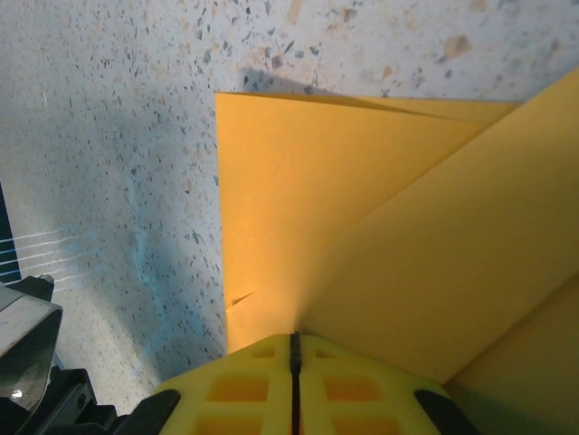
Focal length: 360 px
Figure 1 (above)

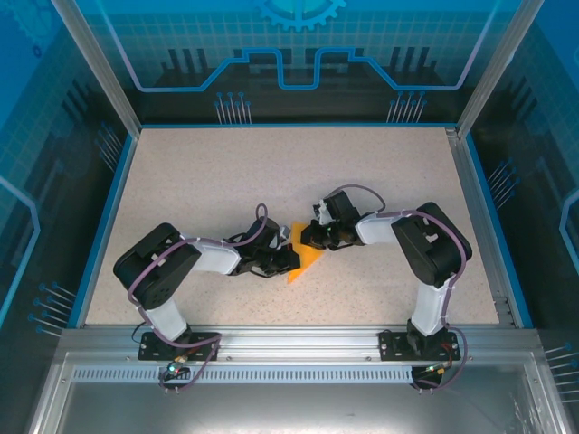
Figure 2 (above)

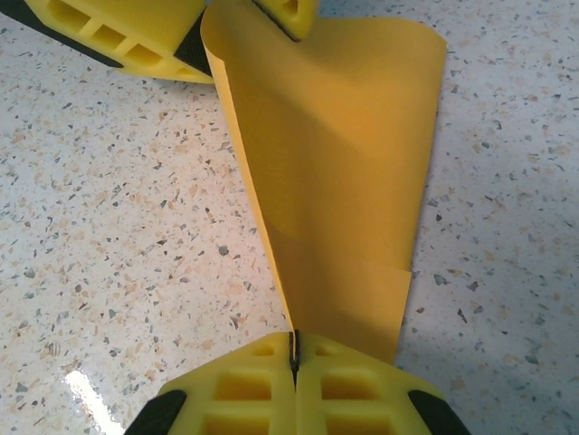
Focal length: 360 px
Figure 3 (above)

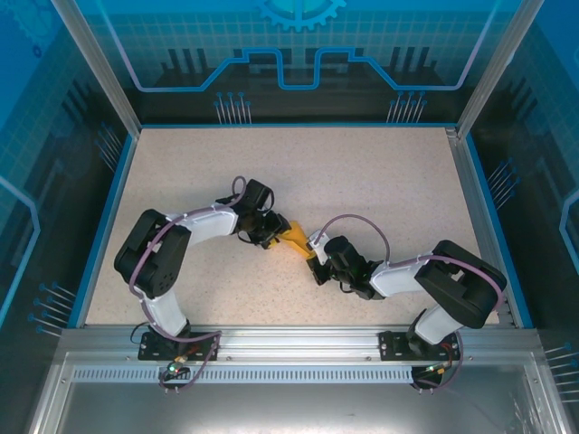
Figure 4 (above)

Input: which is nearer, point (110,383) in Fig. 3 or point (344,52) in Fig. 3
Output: Point (110,383) in Fig. 3.
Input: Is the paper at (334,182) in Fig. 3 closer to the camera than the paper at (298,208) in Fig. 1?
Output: Nope.
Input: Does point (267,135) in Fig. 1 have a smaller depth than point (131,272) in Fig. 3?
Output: Yep.
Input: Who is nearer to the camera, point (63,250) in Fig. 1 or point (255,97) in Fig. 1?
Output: Point (255,97) in Fig. 1.
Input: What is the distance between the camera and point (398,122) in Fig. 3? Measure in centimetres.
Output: 13 cm.
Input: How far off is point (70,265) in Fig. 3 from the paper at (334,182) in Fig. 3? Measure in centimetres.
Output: 10 cm.
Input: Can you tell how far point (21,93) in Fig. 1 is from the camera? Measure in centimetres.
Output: 28 cm.
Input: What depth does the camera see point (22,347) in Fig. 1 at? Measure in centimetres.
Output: 9 cm.
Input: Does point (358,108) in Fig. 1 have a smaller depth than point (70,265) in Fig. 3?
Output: Yep.
